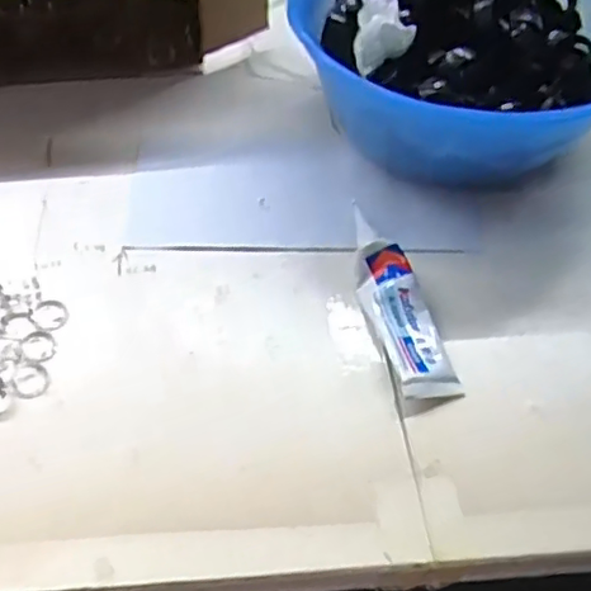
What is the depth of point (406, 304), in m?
0.42
